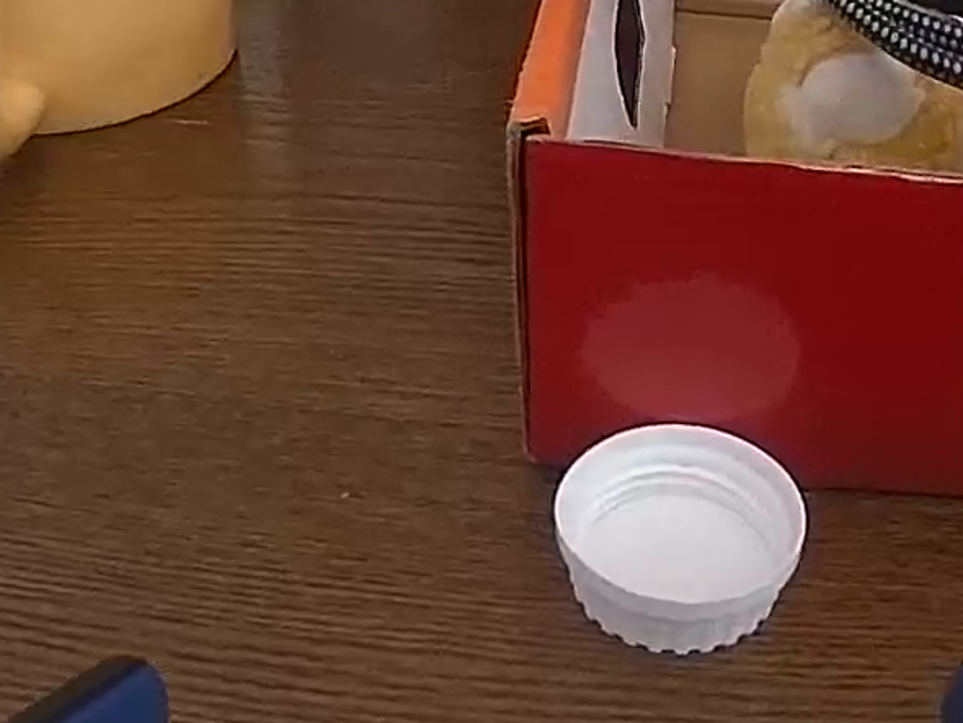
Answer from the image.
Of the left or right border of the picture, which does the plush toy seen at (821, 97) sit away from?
Left.

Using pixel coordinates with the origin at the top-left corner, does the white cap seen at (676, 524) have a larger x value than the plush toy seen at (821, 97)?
No.

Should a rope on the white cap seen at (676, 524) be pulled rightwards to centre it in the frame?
No.

